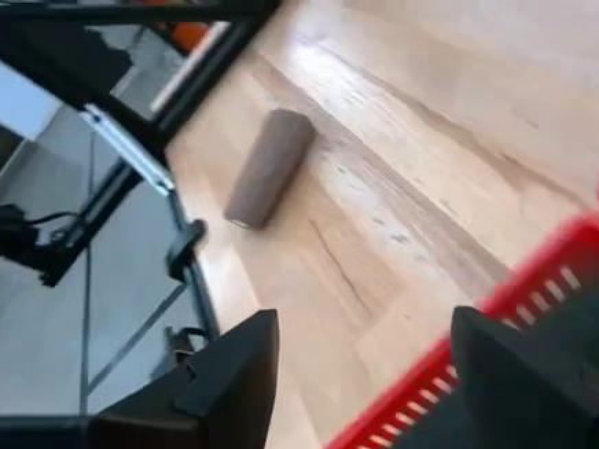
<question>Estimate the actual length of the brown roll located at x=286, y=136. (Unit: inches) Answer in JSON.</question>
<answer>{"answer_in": 4.2}</answer>
